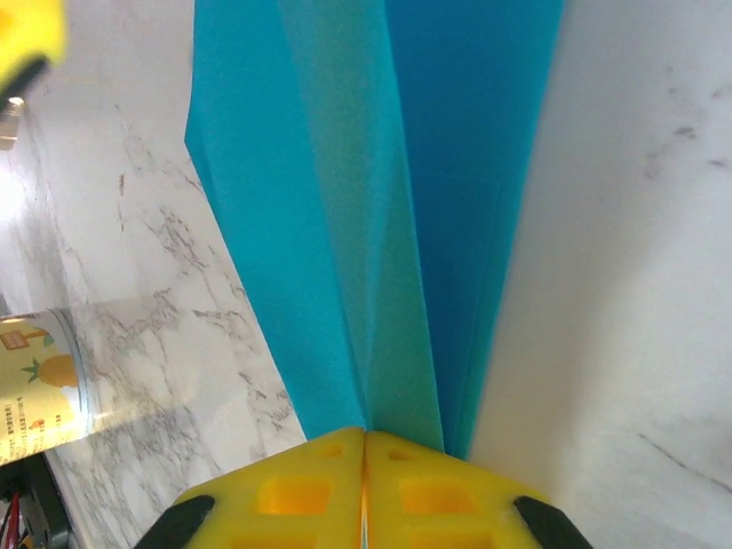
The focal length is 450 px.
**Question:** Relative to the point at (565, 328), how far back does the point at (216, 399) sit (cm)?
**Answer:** 7.2 cm.

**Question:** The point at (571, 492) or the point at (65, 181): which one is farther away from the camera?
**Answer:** The point at (65, 181).

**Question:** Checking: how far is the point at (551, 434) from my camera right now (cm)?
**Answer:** 6.9 cm.

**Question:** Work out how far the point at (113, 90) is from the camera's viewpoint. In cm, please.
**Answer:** 16.1 cm.

